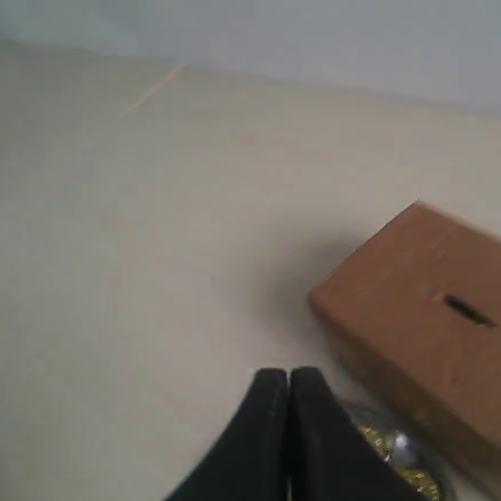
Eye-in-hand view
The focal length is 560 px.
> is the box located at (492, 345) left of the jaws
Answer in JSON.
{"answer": false}
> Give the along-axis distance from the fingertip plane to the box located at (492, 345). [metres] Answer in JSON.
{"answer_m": 0.223}
